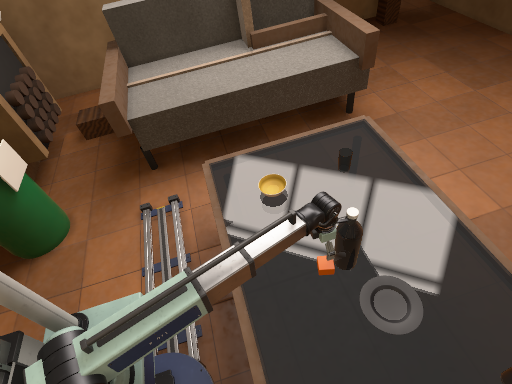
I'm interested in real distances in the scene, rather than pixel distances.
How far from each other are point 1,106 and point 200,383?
2.10 m

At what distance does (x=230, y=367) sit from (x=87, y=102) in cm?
316.4

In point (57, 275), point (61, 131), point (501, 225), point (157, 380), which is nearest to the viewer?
point (157, 380)

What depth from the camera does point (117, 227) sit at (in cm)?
210.4

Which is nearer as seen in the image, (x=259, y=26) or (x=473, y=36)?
(x=259, y=26)

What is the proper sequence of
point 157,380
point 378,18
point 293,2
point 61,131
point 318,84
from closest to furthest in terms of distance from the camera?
point 157,380
point 318,84
point 293,2
point 61,131
point 378,18

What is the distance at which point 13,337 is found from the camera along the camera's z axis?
71.9 cm

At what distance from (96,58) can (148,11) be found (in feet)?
4.33

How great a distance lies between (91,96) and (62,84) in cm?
33.6

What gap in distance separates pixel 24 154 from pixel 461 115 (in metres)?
3.34

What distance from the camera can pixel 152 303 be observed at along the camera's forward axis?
0.68 metres

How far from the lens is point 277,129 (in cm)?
258.8

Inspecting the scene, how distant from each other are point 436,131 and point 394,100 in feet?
1.63

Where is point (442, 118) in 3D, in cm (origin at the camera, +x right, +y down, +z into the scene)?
(146.7, -57.8, 239.9)

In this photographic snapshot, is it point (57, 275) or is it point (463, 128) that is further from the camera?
point (463, 128)

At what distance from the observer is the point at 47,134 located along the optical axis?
2352mm

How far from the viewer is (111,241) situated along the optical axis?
2.03 meters

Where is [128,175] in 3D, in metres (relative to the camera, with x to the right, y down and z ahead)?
(-1.025, -0.133, 2.452)

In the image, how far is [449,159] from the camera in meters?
2.11

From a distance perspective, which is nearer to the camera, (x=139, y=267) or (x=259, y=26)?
(x=139, y=267)

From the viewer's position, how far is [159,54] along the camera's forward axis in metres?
2.61

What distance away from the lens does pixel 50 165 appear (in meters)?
2.68

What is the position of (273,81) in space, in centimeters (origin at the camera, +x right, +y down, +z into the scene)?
(12.4, -78.1, 215.6)
